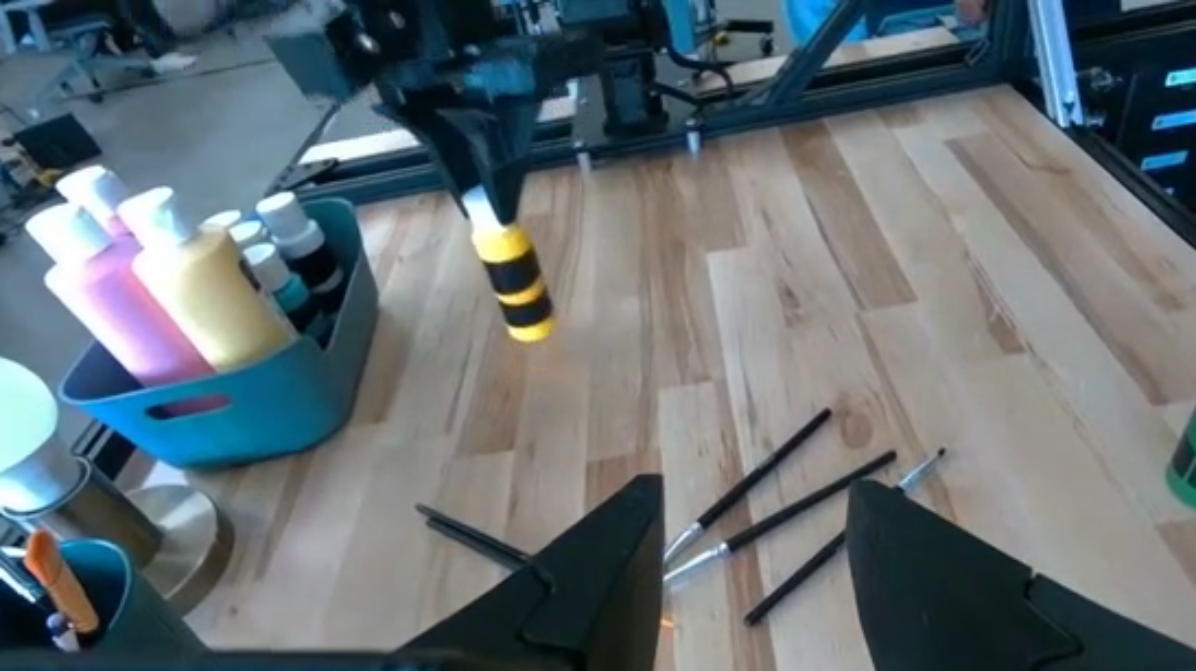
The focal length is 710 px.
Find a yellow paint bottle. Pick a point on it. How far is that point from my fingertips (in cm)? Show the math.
Where the fingertips would meet: at (760, 522), depth: about 11.0 cm
Yellow paint bottle: at (232, 324), depth: about 39.5 cm
Forward = object depth - fingertip depth = 39.5 - 11.0 = 28.5 cm
Right of the fingertips: about -27.0 cm
Down from the fingertips: about -6.1 cm
Straight-line distance = sqrt(forward^2 + right^2 + down^2) = sqrt(28.5^2 + (-27.0)^2 + (-6.1)^2) = 39.7 cm
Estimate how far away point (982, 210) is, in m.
0.525
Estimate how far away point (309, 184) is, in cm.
72.5
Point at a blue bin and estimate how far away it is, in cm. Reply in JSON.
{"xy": [289, 394], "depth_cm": 41.8}
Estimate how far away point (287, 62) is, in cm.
31.4
